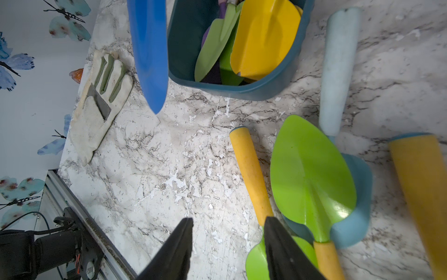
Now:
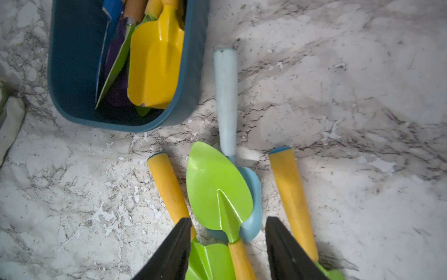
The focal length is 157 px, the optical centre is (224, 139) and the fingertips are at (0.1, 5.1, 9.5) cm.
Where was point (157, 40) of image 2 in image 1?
[261, 11]
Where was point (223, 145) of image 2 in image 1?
[323, 123]
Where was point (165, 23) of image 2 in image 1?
out of view
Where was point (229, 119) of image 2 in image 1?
[339, 92]
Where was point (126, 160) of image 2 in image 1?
[205, 133]
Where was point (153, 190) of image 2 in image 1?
[227, 166]
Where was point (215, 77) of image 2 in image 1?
[327, 44]
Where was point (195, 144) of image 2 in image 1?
[289, 119]
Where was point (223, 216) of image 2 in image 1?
[310, 208]
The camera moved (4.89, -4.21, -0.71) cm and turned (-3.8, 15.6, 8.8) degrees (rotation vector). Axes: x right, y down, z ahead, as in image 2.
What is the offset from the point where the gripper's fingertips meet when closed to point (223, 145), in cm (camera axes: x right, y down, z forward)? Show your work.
Same point in image 1: (323, 123)
Lens distortion: small
Without the rotation = (323, 123) rotated by (3.8, -15.6, -8.8) degrees = (268, 104)
Shift in x = 268 - 223 = 45 px
Pixels from centre = 268 - 224 = 44 px
Depth = (focal length · move right - pixels from centre · move ahead) / shift = (157 · 4.89 - 44 · (-0.71)) / 45 = (767.73 - (-31.24)) / 45 = 798.97 / 45 = 17.8 cm
Right of the camera = (x - centre x) · depth / focal length = (223 - 224) · 17.8 / 157 = -0.1 cm
Down from the camera = (y - centre y) · depth / focal length = (145 - 139) · 17.8 / 157 = 0.7 cm
From the fingertips = (right, down, depth) - fingertips = (-0.1, 0.7, 17.8) - (0.1, 5.1, 9.5) = (-0.2, -4.4, 8.3) cm
Between the fingers? no
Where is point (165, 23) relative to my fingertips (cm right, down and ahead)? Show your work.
Same point in image 1: out of view, so can't triangulate
Estimated depth ≈ 16.8 cm
Right of the camera ≈ -6.3 cm
Down from the camera ≈ -11.5 cm
From the fingertips = (right, down, depth) - fingertips = (-6.3, -11.5, 16.8) - (0.1, 5.1, 9.5) = (-6.4, -16.6, 7.3) cm
Between the fingers? no
